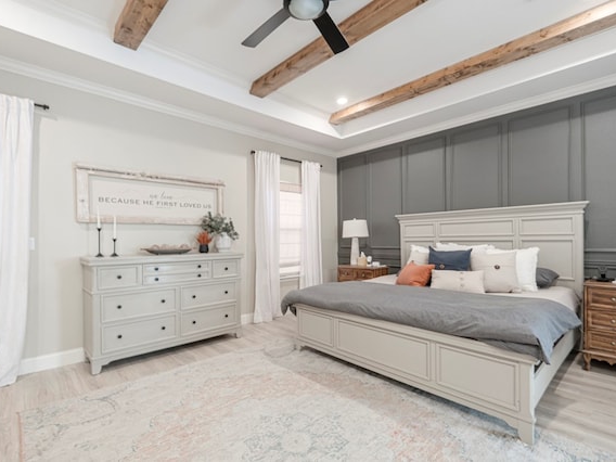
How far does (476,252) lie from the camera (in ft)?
11.9

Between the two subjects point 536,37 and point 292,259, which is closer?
point 536,37

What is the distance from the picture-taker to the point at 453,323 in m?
2.27

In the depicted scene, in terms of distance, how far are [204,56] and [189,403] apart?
3.26 m

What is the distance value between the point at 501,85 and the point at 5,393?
5.54m

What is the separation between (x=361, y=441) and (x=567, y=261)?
306cm

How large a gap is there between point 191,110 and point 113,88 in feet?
2.89

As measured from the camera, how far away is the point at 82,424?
210cm

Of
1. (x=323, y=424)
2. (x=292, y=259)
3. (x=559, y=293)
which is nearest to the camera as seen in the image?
(x=323, y=424)

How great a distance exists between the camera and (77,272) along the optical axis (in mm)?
3183

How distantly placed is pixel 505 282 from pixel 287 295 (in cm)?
217

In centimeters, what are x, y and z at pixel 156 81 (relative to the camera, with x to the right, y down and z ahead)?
(-156, -154, 325)

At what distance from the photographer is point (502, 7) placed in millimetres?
2659

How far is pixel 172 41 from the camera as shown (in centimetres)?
305

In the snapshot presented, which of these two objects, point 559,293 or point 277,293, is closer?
point 559,293

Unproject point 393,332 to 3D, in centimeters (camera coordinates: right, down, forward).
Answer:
(69, 82, 263)

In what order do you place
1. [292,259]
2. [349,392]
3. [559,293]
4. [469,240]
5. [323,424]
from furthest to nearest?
[292,259] > [469,240] > [559,293] > [349,392] > [323,424]

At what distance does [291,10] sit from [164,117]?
2307 mm

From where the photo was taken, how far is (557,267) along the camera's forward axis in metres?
3.59

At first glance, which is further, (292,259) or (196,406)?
(292,259)

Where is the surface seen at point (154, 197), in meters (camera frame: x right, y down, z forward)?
(-1.81, -0.39, 3.72)

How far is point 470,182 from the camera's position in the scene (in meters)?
4.40

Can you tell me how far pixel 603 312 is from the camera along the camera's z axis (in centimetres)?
293
